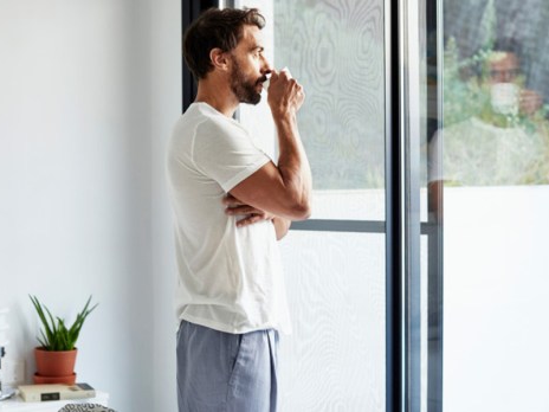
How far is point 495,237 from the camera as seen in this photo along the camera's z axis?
8.54 feet

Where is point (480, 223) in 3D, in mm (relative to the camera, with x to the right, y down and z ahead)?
(546, 45, 2638)

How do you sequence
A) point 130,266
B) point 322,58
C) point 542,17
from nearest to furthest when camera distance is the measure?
point 542,17 < point 322,58 < point 130,266

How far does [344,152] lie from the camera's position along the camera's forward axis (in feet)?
9.85

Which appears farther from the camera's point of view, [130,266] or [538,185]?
[130,266]

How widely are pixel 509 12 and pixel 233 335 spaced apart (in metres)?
1.13

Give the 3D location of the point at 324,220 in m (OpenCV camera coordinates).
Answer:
(0.16, 0.05, 3.08)

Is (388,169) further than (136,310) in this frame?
No

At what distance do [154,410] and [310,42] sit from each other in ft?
5.06

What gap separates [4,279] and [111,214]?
0.50m

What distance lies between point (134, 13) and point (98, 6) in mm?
163

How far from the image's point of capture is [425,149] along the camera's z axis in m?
2.79

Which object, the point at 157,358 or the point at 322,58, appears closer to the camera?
the point at 322,58

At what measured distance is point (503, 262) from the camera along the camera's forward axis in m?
2.59

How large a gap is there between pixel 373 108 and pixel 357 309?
0.60 m

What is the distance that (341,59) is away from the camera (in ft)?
9.89

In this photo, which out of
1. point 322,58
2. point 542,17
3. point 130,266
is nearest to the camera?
point 542,17

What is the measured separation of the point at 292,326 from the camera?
321 centimetres

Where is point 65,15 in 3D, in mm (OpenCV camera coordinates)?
(-722, -657, 3400)

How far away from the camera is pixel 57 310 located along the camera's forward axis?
11.1 ft

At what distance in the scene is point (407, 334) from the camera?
9.32 ft

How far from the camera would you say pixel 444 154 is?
2737mm

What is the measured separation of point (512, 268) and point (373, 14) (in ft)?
2.83
